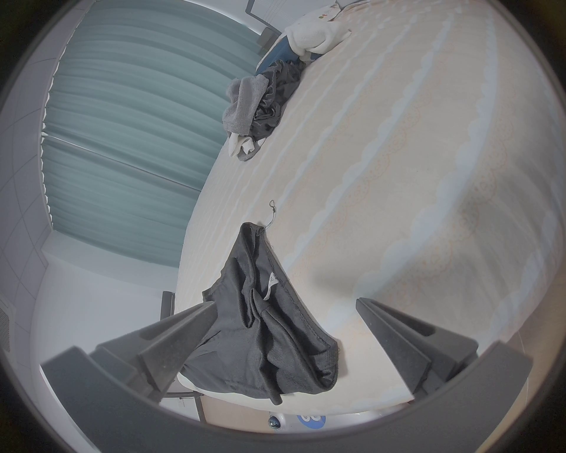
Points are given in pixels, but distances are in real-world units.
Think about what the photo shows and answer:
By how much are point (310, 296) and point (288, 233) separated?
3.00 inches

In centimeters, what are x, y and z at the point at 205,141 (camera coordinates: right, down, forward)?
(-77.8, -85.7, 131.8)

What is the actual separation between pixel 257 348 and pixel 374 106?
0.924 feet

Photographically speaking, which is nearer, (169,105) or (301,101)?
(301,101)

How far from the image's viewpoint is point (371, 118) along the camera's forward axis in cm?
12.4

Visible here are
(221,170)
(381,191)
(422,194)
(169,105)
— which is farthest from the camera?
(169,105)

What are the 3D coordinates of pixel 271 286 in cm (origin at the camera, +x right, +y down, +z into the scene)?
(-1.2, 6.9, 16.9)

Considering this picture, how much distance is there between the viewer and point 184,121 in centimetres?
111.9

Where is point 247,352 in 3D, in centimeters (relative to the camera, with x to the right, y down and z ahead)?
(-4.2, 14.8, 14.8)

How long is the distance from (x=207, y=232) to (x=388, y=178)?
56.9 centimetres

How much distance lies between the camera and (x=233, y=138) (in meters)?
0.325

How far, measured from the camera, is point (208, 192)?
838mm

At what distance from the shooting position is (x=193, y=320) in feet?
0.210

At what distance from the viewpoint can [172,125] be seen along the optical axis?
1.093 metres

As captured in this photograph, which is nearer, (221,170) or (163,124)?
(221,170)

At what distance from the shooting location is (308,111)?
22.5 centimetres

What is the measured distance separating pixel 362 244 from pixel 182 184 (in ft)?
6.285

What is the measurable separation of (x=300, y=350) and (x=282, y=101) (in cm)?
46.4

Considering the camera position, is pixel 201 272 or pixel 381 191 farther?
pixel 201 272

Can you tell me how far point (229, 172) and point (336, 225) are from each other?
50.9 centimetres

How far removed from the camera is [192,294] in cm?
52.1

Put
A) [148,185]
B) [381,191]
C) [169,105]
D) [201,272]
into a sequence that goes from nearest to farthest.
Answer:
[381,191] → [201,272] → [169,105] → [148,185]

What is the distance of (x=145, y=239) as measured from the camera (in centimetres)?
175.7
